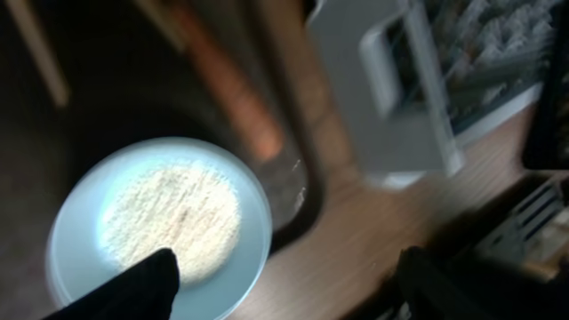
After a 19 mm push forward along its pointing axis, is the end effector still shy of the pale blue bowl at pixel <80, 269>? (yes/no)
Yes
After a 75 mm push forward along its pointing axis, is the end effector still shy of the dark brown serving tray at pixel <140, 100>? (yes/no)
Yes
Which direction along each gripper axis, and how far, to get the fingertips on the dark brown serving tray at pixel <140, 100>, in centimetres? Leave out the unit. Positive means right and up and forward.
[-10, 2, 13]
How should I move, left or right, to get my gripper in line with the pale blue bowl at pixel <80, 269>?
left
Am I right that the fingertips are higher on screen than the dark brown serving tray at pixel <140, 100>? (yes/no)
No
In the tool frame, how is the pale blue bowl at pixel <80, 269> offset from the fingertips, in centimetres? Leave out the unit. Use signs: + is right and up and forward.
[-12, -6, 5]
